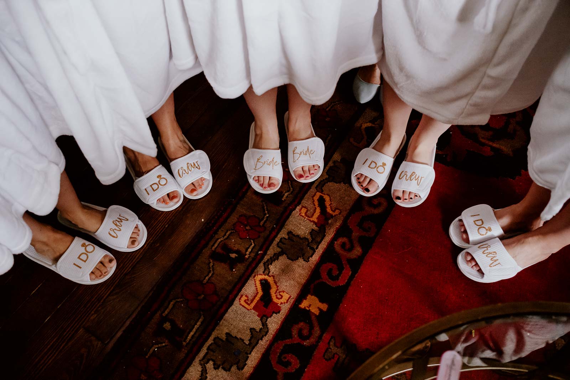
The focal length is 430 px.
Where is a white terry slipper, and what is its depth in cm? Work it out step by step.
Location: (74, 261)
Edges: (22, 252), (115, 265)
Apparent span = √((115 − 22)² + (265 − 252)²) = 94 px
Physical span ≈ 23.0 cm
Distance from the camera = focal length × physical span ÷ apparent span = 430 × 23.0 ÷ 94 = 105.2 cm
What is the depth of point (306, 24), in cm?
83.3
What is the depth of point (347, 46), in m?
0.936
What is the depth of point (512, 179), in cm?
119.8
